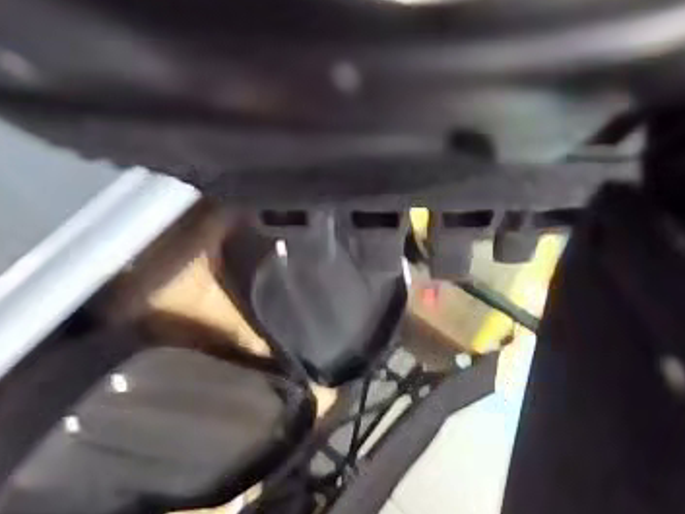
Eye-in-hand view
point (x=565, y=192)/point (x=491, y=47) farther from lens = point (x=565, y=192)
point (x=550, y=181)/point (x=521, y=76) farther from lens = point (x=550, y=181)
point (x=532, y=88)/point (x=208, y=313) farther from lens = point (x=208, y=313)
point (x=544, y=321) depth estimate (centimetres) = 6.3
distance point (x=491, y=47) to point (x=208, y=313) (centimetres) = 39.7
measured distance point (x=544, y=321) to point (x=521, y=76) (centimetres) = 2.9
